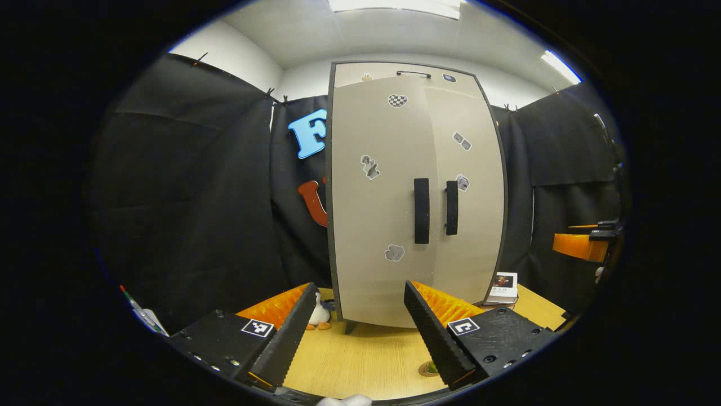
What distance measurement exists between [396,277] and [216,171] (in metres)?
0.82

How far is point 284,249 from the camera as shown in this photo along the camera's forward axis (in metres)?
1.04

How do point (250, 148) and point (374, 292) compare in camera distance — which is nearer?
point (374, 292)

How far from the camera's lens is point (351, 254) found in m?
0.43

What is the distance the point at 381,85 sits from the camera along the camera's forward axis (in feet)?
1.20

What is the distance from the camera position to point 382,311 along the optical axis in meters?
0.42

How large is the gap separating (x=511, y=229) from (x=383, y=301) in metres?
1.06

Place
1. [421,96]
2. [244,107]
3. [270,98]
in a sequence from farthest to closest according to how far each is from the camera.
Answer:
1. [270,98]
2. [244,107]
3. [421,96]

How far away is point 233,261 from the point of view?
2.171ft

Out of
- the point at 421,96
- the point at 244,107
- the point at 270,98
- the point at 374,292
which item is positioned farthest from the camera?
the point at 270,98

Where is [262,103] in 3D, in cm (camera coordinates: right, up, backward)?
(-58.4, 67.3, -76.4)

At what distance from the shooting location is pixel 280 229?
1021mm

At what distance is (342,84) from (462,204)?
1.593 feet

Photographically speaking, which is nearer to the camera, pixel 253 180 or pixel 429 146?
pixel 429 146

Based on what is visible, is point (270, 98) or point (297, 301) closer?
point (297, 301)

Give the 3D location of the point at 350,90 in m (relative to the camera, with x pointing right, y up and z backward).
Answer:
(-0.038, 0.352, -0.394)

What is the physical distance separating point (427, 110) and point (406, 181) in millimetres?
191

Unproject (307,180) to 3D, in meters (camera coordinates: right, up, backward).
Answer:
(-0.328, 0.172, -1.005)

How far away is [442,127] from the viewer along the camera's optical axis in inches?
14.74

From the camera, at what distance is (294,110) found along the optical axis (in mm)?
950

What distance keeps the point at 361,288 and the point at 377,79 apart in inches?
24.68

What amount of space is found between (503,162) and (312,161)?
93.2 centimetres

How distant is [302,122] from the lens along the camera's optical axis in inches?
37.72
